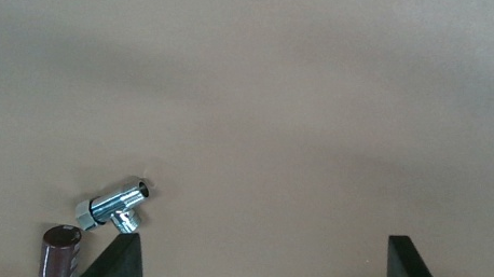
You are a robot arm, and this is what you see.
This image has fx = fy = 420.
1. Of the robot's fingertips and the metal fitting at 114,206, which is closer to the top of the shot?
the metal fitting at 114,206
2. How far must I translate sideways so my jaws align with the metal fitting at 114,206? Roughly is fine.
left 5 inches
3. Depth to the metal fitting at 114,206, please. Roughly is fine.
13 inches
